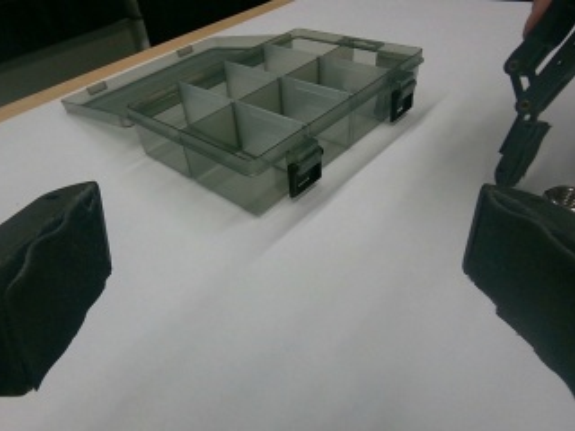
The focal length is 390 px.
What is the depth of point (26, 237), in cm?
6.8
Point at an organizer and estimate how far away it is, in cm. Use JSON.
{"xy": [248, 106], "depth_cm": 25.4}
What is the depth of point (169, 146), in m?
0.28
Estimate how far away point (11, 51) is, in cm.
144.0
